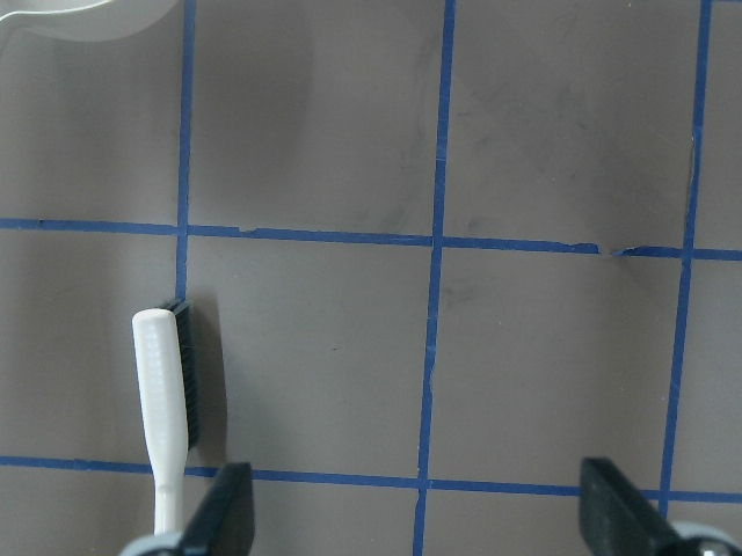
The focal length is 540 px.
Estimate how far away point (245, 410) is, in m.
0.53
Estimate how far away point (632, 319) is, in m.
0.51
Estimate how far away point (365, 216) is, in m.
0.51
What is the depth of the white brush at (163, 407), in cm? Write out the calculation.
Actual size ≈ 19.9 cm
Edges: (153, 310), (176, 531)
Size in the image = sqrt((176 - 153)^2 + (531 - 310)^2) = 222 px
Depth = focal length * actual size / size in the image = 540 * 19.9 / 222 = 48.4 cm
